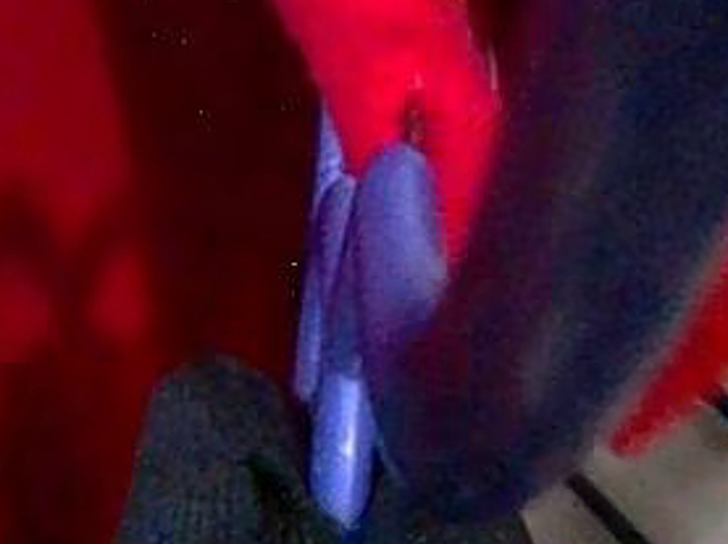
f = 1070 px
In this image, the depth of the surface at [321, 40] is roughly 9.4 centimeters.
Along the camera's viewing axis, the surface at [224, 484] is 6.8 centimeters out.
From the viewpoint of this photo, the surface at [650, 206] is 6.2 centimeters away.
